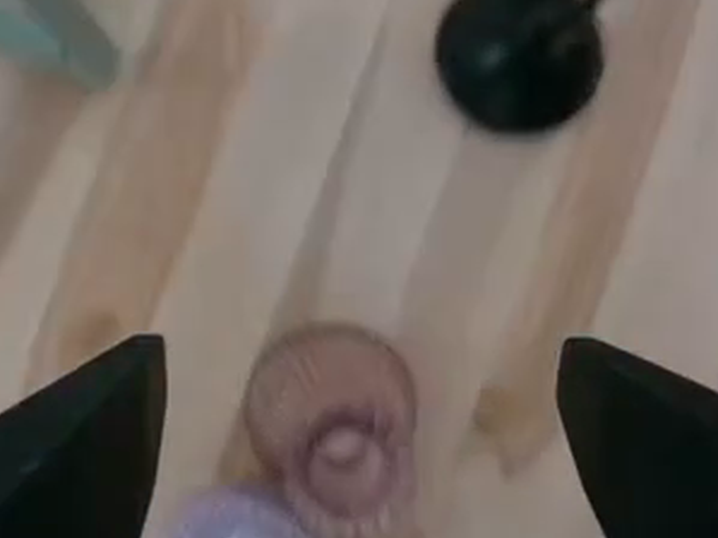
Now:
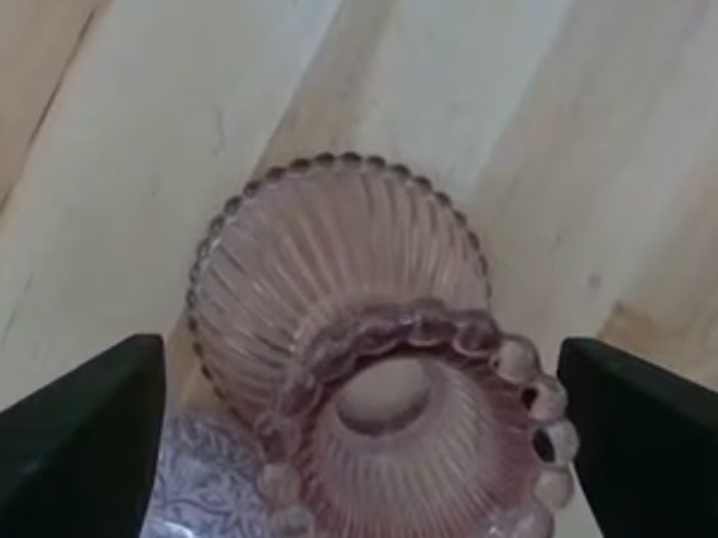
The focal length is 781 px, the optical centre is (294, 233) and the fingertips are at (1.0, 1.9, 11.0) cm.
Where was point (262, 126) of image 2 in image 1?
[265, 314]
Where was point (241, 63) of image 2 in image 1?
[251, 282]
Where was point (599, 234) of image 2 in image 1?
[466, 348]
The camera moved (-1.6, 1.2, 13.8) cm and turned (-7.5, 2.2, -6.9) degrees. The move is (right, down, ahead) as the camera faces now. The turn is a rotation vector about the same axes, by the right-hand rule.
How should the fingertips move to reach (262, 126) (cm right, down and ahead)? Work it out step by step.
Match in image 1: (265, 314)
Lens distortion: small
Corrected for the turn = (265, 314) rotated by (7.5, -2.2, 6.9) degrees = (232, 206)
Parallax in y = 206 − 126 = 80 px
Pixels from centre = 206 − 233 = -27 px
Depth = (focal length × move down − pixels from centre × move ahead) ÷ parallax = (781 × 1.2 − (-27) × 13.8) ÷ 80 = (937.2 − (-372.6)) ÷ 80 = 1309.8 ÷ 80 = 16.4 cm
Right of the camera = (x − centre x) × depth ÷ focal length = (262 − 294) × 16.4 ÷ 781 = -0.7 cm
Down from the camera = (y − centre y) × depth ÷ focal length = (126 − 233) × 16.4 ÷ 781 = -2.2 cm
Offset = (right, down, depth) − fingertips = (-0.7, -2.2, 16.4) − (1.0, 1.9, 11.0) = (-1.7, -4.1, 5.4) cm
If I closed now, would that point be between the fingertips? no
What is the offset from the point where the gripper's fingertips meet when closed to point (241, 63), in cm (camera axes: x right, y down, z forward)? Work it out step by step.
Match in image 1: (251, 282)
Lens distortion: small
Corrected for the turn = (251, 282) rotated by (7.5, -2.2, 6.9) degrees = (221, 172)
Parallax in y = 172 − 63 = 109 px
Pixels from centre = 172 − 233 = -61 px
Depth = (focal length × move down − pixels from centre × move ahead) ÷ parallax = (781 × 1.2 − (-61) × 13.8) ÷ 109 = (937.2 − (-841.8)) ÷ 109 = 1779 ÷ 109 = 16.3 cm
Right of the camera = (x − centre x) × depth ÷ focal length = (241 − 294) × 16.3 ÷ 781 = -1.1 cm
Down from the camera = (y − centre y) × depth ÷ focal length = (63 − 233) × 16.3 ÷ 781 = -3.5 cm
Offset = (right, down, depth) − fingertips = (-1.1, -3.5, 16.3) − (1.0, 1.9, 11.0) = (-2.1, -5.4, 5.3) cm
If I closed now, would that point be between the fingertips? no
